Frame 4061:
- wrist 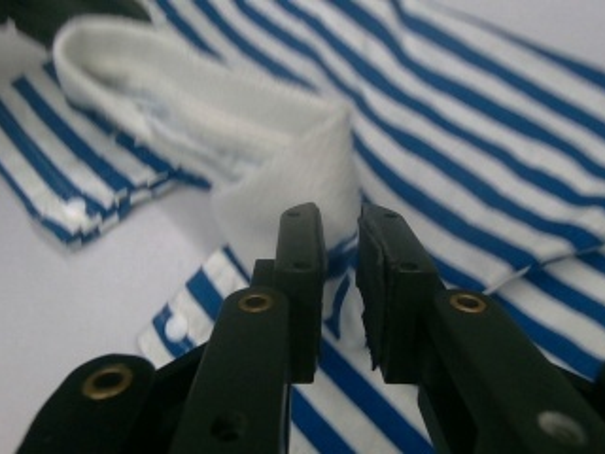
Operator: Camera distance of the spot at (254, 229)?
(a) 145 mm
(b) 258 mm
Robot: a
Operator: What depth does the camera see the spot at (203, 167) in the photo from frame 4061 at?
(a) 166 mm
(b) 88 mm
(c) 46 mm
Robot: a
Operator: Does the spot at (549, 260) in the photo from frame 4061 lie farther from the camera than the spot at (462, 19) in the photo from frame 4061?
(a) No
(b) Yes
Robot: a
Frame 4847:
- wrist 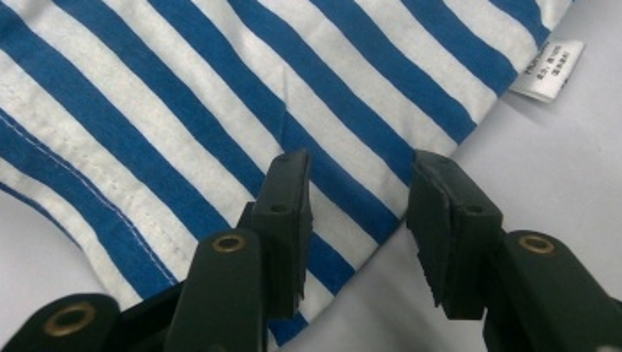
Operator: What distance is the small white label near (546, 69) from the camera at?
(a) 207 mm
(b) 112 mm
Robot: b
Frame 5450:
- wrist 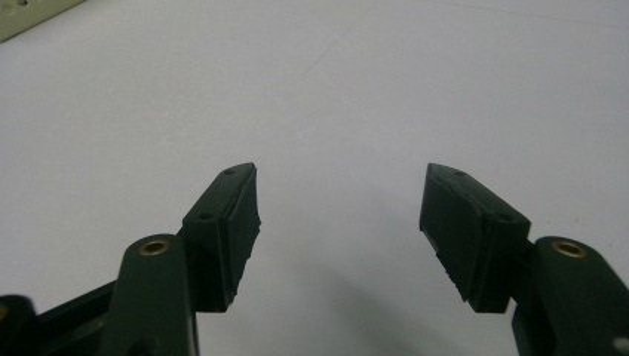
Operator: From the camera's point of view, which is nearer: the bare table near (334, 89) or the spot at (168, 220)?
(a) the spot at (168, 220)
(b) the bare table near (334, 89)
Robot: a
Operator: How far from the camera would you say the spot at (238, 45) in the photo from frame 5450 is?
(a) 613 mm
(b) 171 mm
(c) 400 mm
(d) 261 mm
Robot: d
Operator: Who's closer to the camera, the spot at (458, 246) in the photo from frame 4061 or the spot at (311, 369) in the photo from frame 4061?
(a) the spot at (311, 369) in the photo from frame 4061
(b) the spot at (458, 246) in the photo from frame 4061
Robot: a
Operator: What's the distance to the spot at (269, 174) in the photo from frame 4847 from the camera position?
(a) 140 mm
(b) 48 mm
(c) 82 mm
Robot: c
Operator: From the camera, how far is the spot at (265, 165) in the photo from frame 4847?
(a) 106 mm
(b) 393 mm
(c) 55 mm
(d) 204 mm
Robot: a
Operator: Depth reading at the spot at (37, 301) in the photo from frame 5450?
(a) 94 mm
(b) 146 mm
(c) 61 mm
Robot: b
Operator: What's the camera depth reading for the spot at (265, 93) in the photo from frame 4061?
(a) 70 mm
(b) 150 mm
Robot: b
